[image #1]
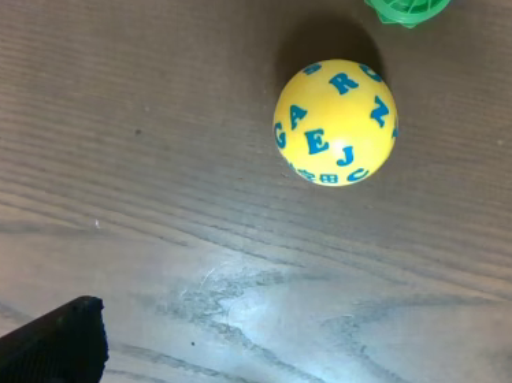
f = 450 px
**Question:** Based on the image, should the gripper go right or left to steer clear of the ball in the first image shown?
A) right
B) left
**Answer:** B

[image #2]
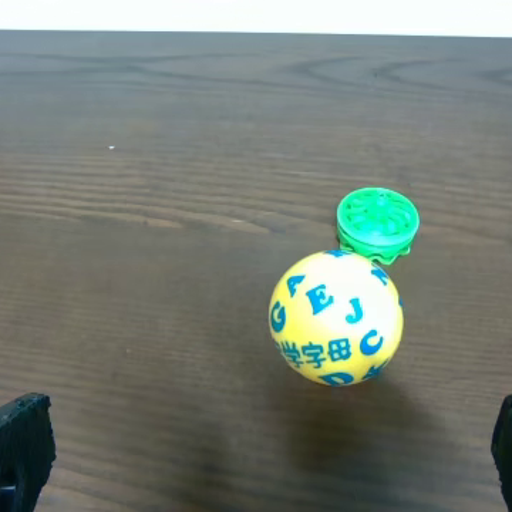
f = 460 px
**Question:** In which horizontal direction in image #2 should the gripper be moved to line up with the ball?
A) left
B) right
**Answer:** B

